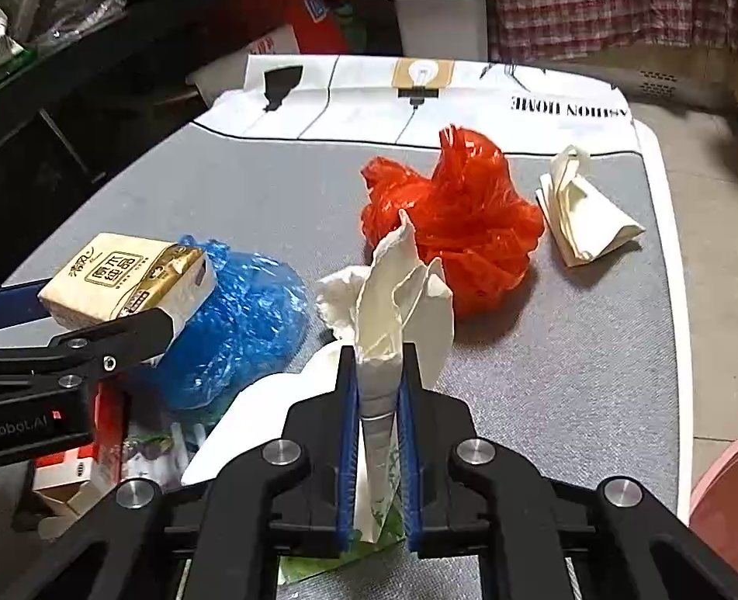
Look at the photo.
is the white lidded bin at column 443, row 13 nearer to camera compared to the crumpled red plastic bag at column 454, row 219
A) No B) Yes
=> A
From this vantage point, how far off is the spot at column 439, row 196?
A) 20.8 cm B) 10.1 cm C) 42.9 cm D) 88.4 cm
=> A
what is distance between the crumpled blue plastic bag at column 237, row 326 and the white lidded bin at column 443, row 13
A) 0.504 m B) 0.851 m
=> B
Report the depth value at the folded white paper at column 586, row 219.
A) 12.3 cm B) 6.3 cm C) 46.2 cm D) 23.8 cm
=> D
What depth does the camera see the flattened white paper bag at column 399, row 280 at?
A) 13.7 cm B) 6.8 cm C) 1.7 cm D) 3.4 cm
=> A
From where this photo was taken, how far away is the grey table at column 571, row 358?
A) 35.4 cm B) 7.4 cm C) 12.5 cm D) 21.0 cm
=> D
